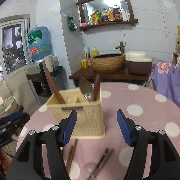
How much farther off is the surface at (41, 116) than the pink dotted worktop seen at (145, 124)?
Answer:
147 mm.
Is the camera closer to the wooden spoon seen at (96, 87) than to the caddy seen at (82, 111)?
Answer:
No.
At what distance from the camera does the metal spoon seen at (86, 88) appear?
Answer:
231 mm.
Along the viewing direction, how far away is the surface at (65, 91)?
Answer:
246 mm.
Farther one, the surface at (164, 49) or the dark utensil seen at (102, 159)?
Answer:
The surface at (164, 49).
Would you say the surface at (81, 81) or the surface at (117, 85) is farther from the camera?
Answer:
The surface at (117, 85).
